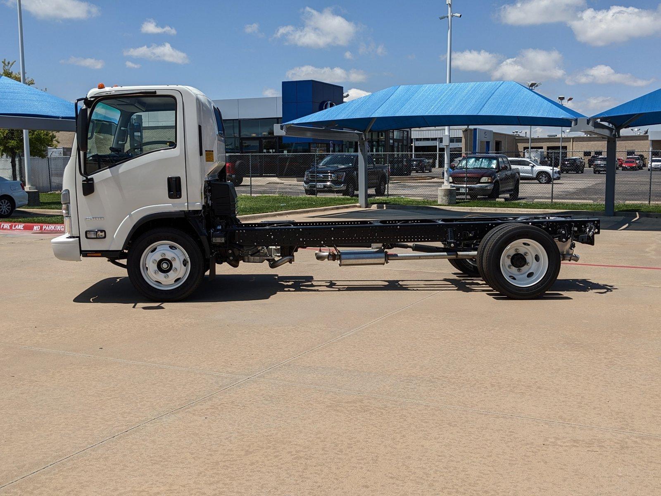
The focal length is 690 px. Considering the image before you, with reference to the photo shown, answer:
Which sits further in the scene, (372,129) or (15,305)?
(372,129)

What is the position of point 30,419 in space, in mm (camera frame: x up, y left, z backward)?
(-1201, 2102, -4832)

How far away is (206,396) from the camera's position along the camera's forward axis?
5.29 m

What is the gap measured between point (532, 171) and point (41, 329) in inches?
1665

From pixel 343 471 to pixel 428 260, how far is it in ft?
28.9

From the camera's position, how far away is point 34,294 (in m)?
9.39

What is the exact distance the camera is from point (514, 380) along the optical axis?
18.3 ft

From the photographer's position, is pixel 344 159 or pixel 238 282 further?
pixel 344 159

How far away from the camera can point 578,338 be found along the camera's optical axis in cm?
685

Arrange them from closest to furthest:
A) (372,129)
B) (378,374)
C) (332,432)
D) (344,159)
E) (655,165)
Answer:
(332,432) < (378,374) < (372,129) < (344,159) < (655,165)

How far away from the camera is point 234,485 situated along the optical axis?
384 cm

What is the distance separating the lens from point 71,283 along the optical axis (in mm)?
10203

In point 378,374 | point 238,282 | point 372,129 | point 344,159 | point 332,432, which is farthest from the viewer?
point 344,159

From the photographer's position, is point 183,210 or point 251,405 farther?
point 183,210

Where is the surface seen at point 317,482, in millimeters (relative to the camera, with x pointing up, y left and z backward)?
(-1316, 75, -3859)

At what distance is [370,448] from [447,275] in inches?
260

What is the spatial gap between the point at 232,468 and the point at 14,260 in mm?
10056

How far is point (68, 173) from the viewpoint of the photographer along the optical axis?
27.9 feet

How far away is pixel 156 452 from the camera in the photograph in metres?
4.27

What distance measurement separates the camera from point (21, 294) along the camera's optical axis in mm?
9391

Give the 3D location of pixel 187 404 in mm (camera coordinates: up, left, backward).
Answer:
(-1158, 1059, -5113)

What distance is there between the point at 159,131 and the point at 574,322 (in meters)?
5.33

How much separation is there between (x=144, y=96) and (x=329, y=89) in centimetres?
3891
